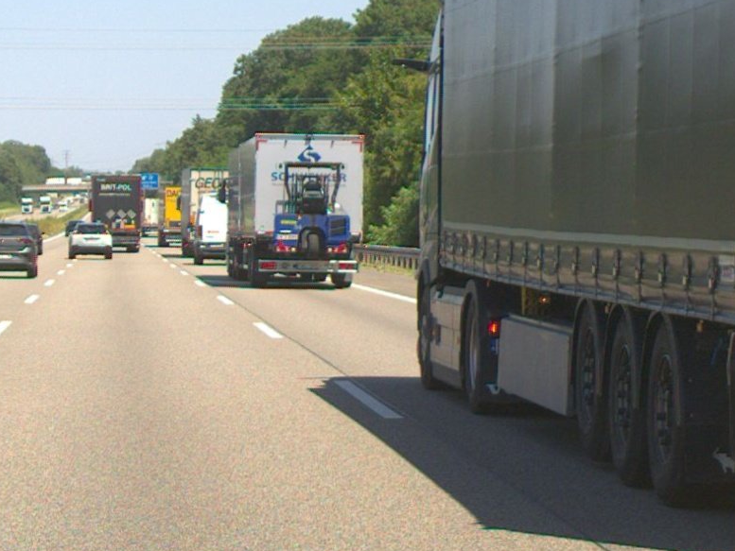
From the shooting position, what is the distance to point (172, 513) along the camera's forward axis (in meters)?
17.3

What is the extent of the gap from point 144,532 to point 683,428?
3.35 m

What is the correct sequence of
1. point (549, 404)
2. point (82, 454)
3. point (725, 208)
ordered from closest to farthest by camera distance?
point (725, 208) → point (82, 454) → point (549, 404)

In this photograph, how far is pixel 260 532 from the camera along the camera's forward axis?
1627cm

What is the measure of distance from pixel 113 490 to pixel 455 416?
7805 millimetres

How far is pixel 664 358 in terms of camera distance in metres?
18.3

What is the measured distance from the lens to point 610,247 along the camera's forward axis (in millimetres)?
20026

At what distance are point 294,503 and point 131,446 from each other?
416cm

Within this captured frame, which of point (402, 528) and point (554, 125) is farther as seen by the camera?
point (554, 125)

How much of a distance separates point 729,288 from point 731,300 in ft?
0.20

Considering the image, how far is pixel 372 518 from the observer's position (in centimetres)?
1712

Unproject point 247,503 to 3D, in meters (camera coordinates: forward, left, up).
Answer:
(17.72, 0.65, -1.24)

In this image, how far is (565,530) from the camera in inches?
655

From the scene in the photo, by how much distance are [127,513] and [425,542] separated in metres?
2.06

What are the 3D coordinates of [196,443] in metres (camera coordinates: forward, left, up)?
(22.74, 1.20, -1.17)

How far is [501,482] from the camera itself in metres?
19.6

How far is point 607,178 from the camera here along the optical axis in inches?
800

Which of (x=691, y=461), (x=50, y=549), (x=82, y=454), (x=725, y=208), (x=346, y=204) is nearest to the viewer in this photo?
(x=50, y=549)

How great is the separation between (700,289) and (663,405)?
183cm

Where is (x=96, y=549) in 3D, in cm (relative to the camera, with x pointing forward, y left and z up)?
(1533, 128, -129)

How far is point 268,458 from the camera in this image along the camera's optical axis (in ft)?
69.5

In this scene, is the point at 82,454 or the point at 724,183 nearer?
the point at 724,183

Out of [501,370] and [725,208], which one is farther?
[501,370]
